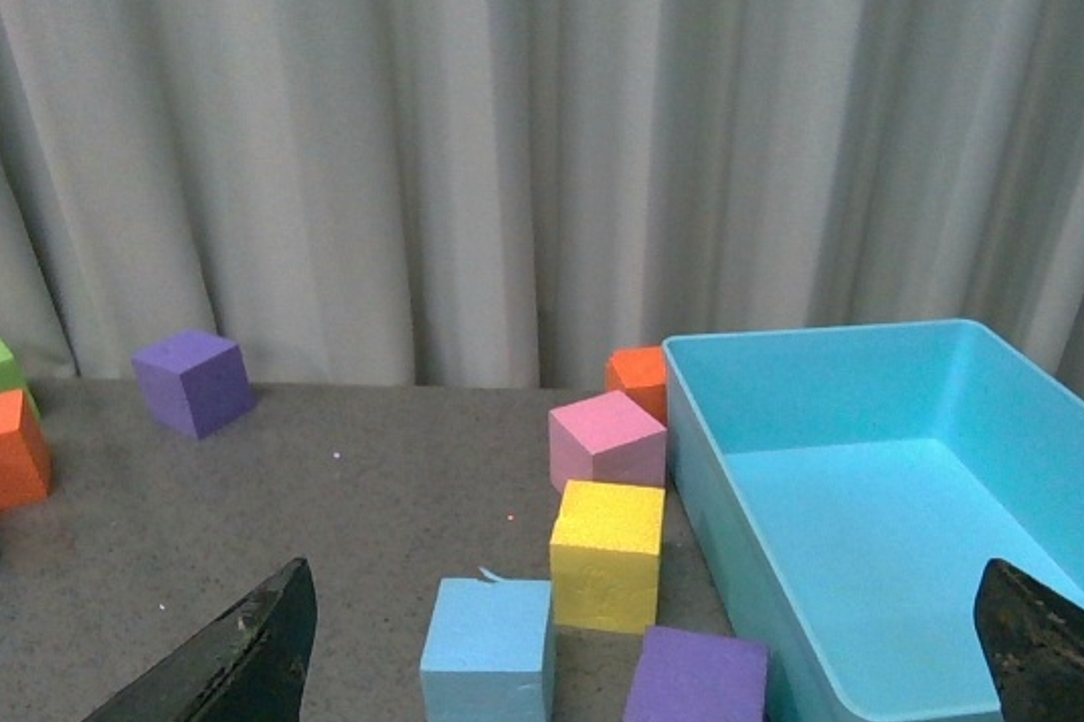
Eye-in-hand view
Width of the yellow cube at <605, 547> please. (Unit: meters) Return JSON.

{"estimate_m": 0.057}

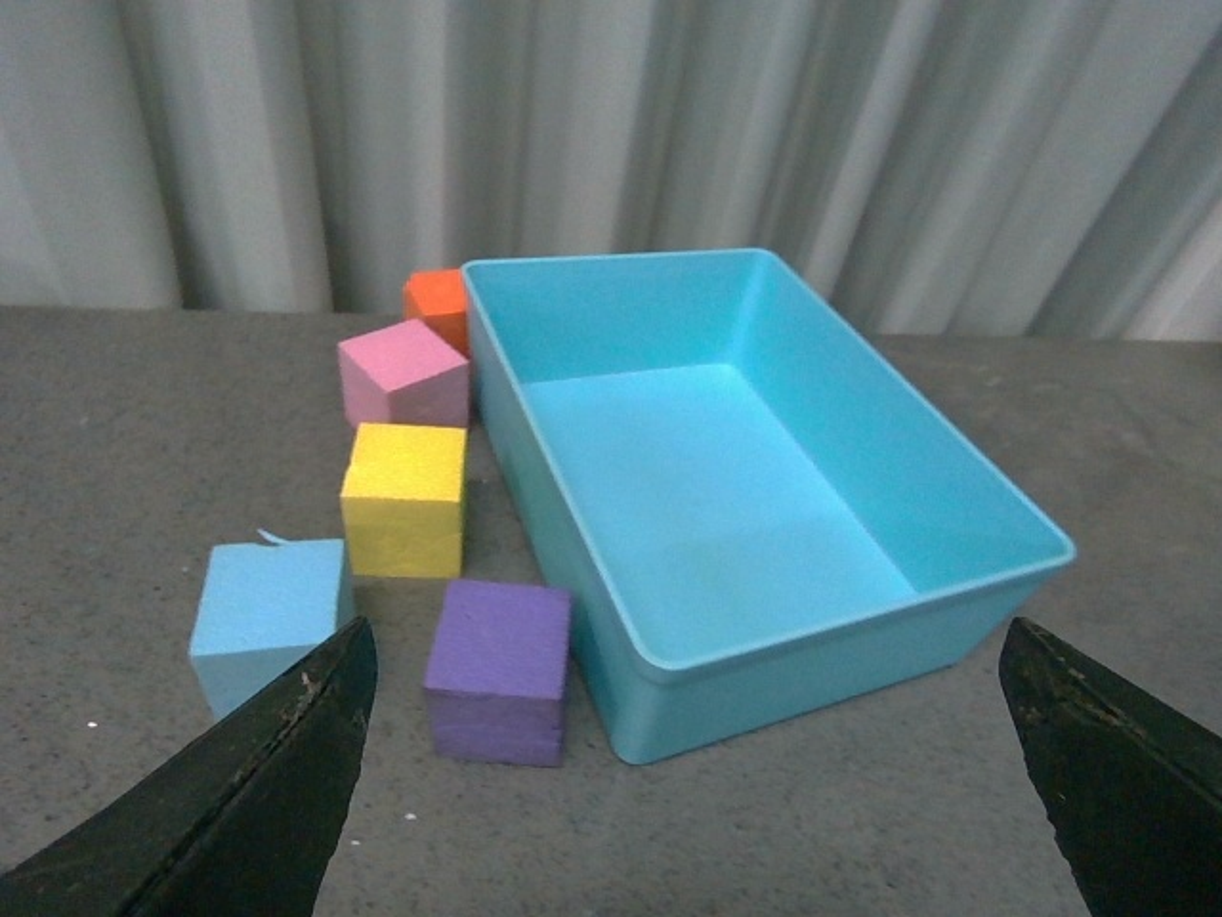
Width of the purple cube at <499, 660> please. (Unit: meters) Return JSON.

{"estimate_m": 0.056}

